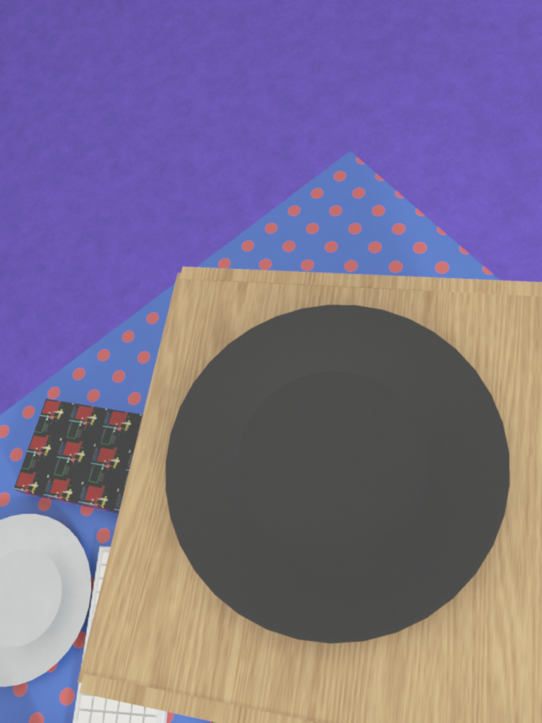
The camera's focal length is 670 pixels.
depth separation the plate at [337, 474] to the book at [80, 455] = 540 millimeters
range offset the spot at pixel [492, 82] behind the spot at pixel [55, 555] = 1296 millimeters
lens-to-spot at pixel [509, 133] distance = 2214 millimeters
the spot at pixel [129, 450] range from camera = 1028 millimeters
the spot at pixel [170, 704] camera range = 464 millimeters
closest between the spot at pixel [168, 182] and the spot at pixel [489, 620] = The spot at pixel [489, 620]
